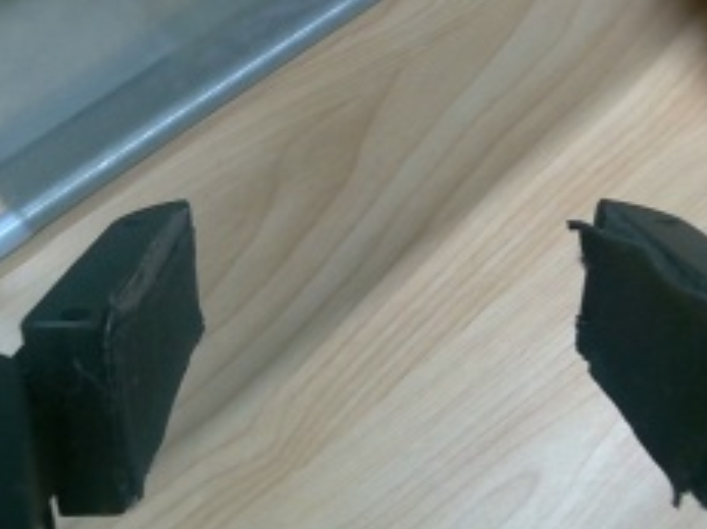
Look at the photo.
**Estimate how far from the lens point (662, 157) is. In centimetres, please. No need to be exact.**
24cm.

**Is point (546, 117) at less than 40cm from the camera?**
Yes.

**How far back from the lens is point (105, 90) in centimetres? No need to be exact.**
23cm.

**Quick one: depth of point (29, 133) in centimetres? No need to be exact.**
22cm.

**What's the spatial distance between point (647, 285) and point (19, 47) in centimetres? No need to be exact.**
23cm.

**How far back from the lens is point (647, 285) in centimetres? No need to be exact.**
9cm.

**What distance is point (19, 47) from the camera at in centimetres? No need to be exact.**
23cm.

